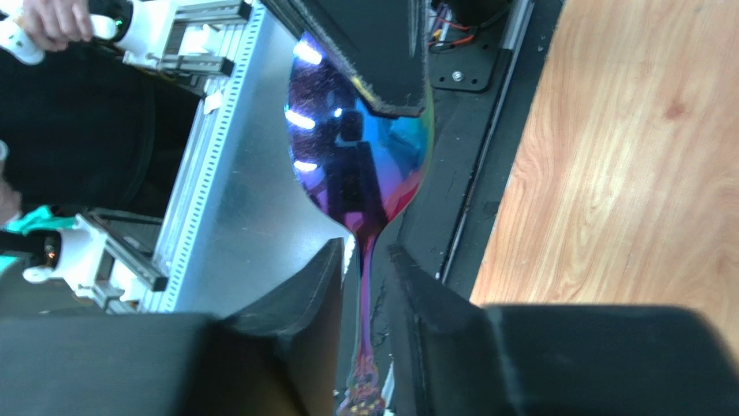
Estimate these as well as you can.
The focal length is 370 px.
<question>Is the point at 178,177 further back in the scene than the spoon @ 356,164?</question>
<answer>yes</answer>
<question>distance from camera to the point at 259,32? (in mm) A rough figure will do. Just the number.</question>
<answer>670</answer>
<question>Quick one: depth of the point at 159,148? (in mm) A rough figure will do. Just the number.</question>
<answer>805</answer>
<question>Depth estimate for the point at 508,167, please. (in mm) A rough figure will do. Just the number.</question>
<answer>385</answer>
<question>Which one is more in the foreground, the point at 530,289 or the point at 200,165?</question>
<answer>point at 530,289</answer>
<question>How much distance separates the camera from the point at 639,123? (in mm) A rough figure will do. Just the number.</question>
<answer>323</answer>
